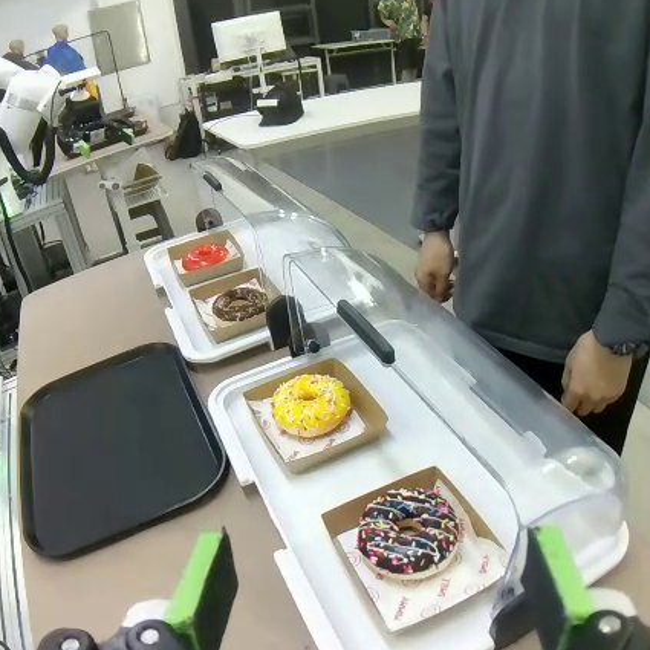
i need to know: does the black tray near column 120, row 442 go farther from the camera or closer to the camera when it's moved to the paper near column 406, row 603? closer
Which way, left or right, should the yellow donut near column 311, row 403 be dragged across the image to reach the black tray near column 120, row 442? left
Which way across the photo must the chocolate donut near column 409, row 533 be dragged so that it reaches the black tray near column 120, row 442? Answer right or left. left
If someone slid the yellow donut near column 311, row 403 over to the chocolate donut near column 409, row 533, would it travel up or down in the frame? down
